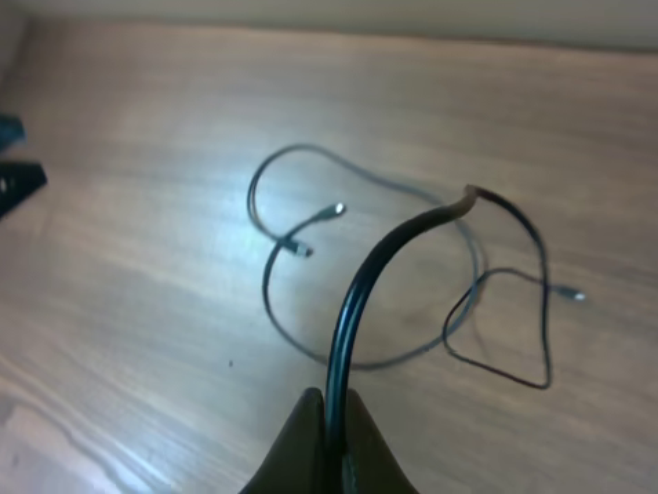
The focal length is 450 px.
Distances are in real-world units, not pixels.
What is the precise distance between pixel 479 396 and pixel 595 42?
393 millimetres

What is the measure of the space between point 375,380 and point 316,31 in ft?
1.497

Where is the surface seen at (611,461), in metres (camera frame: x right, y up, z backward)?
(0.250, -0.189, -0.389)

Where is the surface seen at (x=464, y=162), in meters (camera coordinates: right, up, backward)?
(0.150, 0.094, -0.494)

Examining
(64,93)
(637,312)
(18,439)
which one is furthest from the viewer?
(64,93)

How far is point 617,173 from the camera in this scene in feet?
1.439

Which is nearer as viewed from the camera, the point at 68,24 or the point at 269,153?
the point at 269,153

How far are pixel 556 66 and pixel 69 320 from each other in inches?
27.76

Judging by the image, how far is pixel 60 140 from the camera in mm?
732

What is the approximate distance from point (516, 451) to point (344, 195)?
321 mm

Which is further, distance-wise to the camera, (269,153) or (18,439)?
(18,439)

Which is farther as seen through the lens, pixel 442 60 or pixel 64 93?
pixel 64 93

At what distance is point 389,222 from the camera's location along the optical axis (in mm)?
508

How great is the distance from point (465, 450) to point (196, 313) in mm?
348

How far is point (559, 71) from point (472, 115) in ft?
0.329

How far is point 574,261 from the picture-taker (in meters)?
0.434

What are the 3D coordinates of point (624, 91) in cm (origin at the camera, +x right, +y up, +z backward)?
(30.4, 16.0, -45.3)

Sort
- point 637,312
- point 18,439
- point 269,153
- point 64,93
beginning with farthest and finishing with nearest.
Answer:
1. point 64,93
2. point 18,439
3. point 269,153
4. point 637,312

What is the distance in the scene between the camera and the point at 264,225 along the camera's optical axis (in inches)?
22.08

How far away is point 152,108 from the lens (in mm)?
675

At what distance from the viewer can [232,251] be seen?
22.43 inches

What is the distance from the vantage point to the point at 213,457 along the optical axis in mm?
517

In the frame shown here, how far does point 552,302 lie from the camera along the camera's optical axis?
433 millimetres
